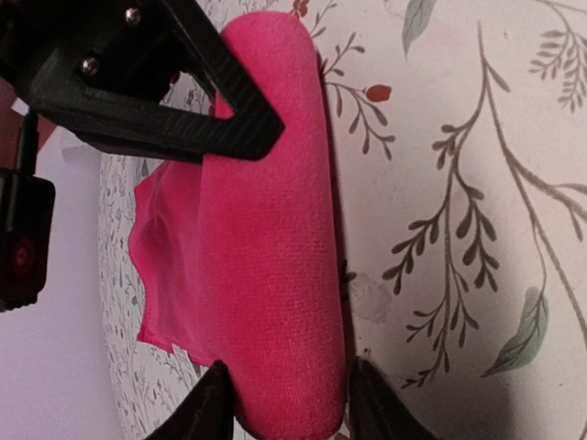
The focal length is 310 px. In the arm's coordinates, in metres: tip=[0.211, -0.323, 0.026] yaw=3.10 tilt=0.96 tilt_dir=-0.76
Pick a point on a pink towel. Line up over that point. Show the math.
Pink towel: pixel (233, 252)
Going straight down, the gripper lands at: (291, 373)
Error right in the image ≈ -0.006 m
Error up in the image ≈ 0.040 m
Image right, in the arm's axes = (cos(yaw), sin(yaw)) = (cos(3.10), sin(3.10)) = (-0.999, 0.042)
Image up, in the arm's axes = (-sin(yaw), cos(yaw)) = (-0.042, -0.999)
Move = error right · image right + error up · image up = -0.006 · (-0.999, 0.042) + 0.040 · (-0.042, -0.999) = (0.004, -0.040) m
Goal = tip + move = (0.211, -0.323) + (0.004, -0.040) = (0.215, -0.363) m
Length of the move = √(0.004² + (-0.040)²) = 0.040 m
Lined up already (within 0.02 m)? 0.040 ≥ 0.02, so no
